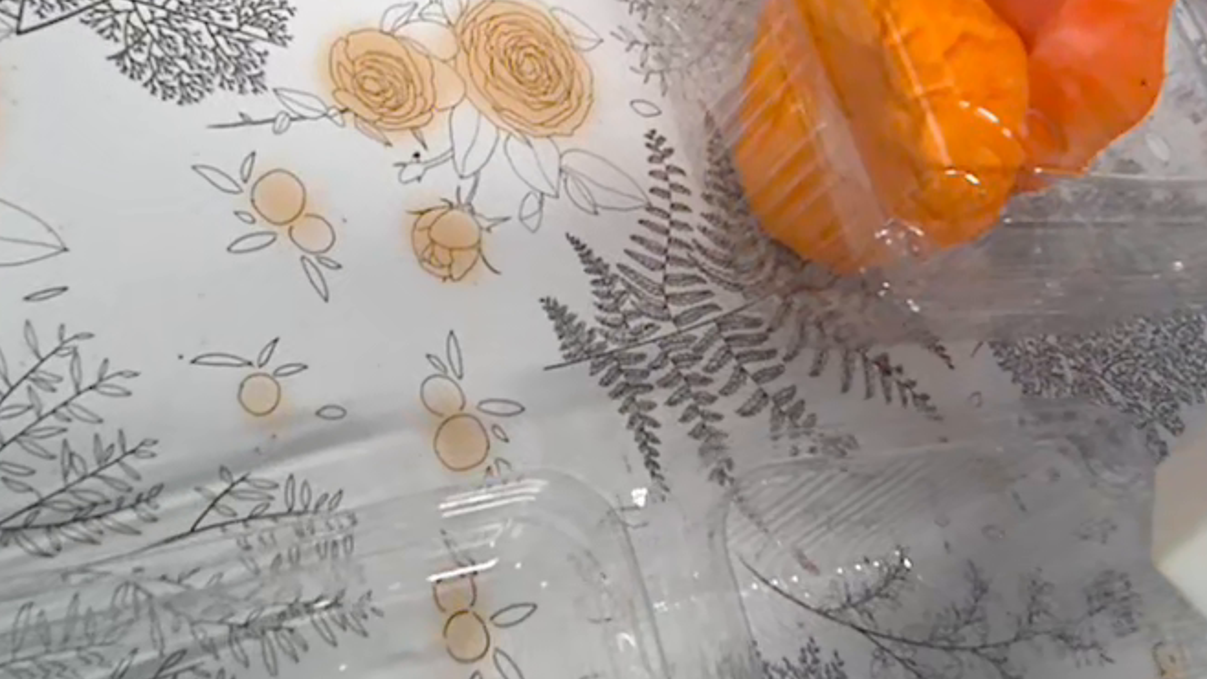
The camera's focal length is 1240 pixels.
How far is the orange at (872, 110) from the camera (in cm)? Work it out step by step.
Physical size ≈ 6.6 cm
Edges: (745, 86), (1024, 139)
Apparent size = sqrt((1024 - 745)^2 + (139 - 86)^2) = 284 px
Depth = focal length * physical size / apparent size = 1240 * 6.6 / 284 = 28.8 cm
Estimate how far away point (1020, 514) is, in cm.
32.3
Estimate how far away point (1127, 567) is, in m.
0.33
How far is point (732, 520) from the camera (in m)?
0.28
